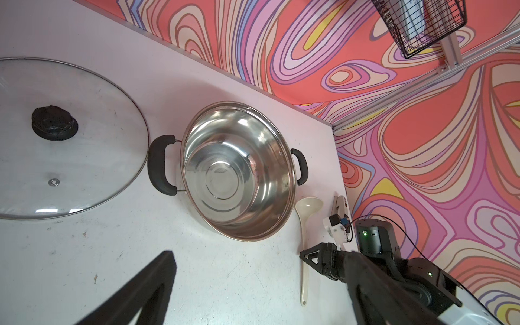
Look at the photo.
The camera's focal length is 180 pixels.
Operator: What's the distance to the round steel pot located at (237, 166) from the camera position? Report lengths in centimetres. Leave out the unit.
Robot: 47.9
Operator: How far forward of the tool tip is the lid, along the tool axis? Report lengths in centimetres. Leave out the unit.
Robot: 20.7
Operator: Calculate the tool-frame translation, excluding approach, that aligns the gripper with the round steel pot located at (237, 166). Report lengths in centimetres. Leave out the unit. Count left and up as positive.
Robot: [6.2, -14.2]
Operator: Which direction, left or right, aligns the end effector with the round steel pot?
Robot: left
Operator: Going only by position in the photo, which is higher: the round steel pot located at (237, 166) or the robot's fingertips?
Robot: the round steel pot located at (237, 166)
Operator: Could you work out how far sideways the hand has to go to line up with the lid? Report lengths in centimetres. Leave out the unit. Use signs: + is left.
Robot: 28.7
